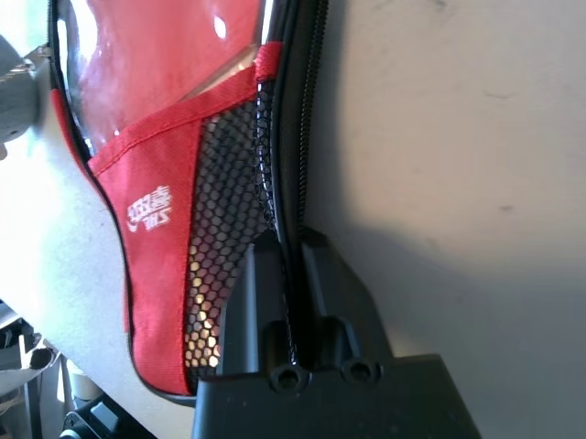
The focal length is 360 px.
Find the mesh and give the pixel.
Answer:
(224,211)

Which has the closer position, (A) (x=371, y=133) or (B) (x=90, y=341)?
(A) (x=371, y=133)

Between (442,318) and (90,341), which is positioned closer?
(442,318)

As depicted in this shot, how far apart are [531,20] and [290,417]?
0.392ft

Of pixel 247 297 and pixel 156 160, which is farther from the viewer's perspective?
pixel 156 160

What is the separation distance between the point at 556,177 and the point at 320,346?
0.260ft

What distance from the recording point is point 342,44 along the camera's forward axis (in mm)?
133

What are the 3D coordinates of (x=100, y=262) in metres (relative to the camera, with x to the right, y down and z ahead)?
(-0.122, 0.029, 0.233)

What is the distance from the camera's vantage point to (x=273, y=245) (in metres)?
0.113

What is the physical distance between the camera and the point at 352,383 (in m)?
0.065

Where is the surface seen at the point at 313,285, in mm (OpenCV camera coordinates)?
(7, 18, 98)

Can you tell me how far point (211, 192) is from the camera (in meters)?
0.157

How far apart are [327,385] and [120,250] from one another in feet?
0.622

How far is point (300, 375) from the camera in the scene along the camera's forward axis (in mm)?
67

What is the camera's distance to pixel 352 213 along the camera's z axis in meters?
0.135

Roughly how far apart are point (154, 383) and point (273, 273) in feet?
0.386

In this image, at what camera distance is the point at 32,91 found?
0.904ft

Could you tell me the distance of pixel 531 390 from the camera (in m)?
0.106
